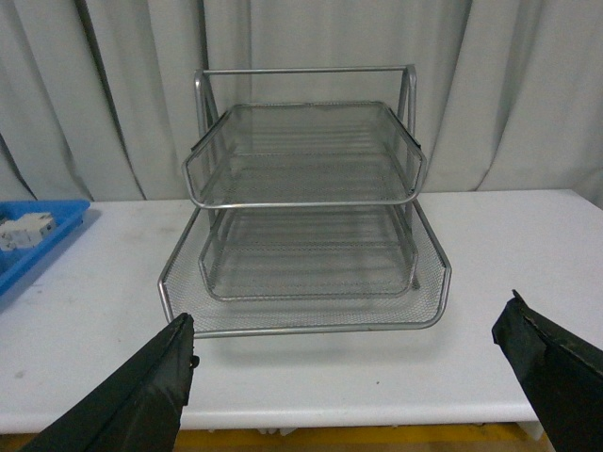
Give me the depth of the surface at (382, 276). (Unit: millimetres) 534 millimetres.
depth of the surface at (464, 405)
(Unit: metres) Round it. 0.36 metres.
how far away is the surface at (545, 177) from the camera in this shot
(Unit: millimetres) 737 millimetres.
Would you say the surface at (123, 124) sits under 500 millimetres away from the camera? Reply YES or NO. NO.
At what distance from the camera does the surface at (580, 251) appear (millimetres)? 580 millimetres.
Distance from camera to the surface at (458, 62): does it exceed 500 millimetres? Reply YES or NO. YES.
